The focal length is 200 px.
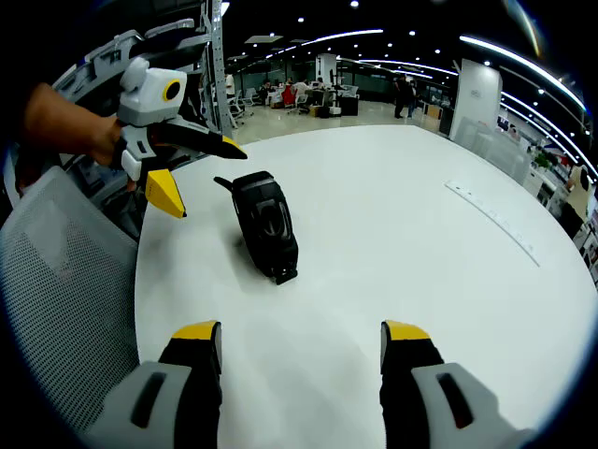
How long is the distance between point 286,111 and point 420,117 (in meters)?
3.968

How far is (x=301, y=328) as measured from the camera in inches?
6.25

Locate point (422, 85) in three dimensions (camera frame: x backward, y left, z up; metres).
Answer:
(-3.914, -3.647, 4.445)

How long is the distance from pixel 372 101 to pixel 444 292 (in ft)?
21.260

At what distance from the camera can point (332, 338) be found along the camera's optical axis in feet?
0.497

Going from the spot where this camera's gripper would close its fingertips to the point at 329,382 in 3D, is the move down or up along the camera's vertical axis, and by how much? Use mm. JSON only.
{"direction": "down", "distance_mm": 56}

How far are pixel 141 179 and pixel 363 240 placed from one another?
9.32 inches

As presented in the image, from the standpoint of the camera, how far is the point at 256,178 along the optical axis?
7.10 inches

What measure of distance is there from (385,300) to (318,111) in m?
4.598

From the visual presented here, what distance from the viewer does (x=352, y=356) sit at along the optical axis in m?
0.137

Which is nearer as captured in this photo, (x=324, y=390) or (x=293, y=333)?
(x=324, y=390)

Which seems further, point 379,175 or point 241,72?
point 241,72

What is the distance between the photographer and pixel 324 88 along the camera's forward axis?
374.0cm

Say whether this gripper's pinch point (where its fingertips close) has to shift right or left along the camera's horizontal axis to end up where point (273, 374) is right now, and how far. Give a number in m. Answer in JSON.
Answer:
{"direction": "left", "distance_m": 0.027}

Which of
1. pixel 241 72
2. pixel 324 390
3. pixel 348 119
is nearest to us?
pixel 324 390

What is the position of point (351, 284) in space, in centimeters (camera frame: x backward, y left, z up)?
(-19.0, -4.9, -5.3)

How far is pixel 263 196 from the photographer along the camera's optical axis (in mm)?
169

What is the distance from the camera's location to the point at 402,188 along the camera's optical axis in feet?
1.077

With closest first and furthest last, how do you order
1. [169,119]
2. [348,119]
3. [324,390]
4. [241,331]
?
[324,390] → [241,331] → [169,119] → [348,119]

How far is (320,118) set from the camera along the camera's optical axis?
3860 millimetres

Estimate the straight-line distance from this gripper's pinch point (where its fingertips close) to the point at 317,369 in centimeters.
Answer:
4.9

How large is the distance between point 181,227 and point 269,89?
6285 millimetres

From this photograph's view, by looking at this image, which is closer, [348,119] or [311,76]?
[348,119]

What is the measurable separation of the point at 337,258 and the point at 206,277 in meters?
0.148

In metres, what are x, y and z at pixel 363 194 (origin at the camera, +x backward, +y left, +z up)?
(-0.311, -0.099, 0.063)

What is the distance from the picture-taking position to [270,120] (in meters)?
3.849

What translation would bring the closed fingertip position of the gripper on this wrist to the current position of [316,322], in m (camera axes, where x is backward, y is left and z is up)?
(-0.037, -0.008, -0.018)
